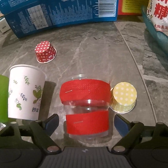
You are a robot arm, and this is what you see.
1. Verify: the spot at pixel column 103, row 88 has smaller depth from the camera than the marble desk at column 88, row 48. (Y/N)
Y
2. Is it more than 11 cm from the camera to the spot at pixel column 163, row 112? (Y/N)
Y
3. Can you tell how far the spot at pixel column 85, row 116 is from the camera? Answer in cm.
about 12.0 cm
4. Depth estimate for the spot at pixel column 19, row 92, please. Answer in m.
about 0.142 m
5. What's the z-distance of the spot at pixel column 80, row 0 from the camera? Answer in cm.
about 21.7 cm
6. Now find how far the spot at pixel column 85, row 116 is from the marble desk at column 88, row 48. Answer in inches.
about 6.4 in
